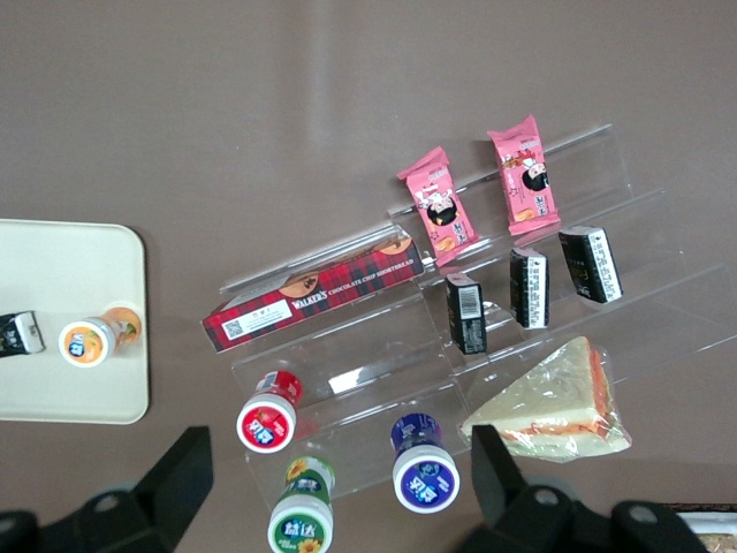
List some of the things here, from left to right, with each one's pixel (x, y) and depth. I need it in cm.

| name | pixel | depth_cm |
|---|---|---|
| white tray | [62, 272] | 56.5 |
| red plaid cookie box | [245, 317] | 46.6 |
| clear acrylic display stand | [371, 362] | 58.0 |
| pink snack packet | [449, 229] | 50.2 |
| small black box | [465, 311] | 44.1 |
| pink snack packet | [521, 159] | 49.0 |
| small black box | [529, 267] | 43.3 |
| wrapped sandwich | [562, 409] | 36.2 |
| small black box | [591, 263] | 43.5 |

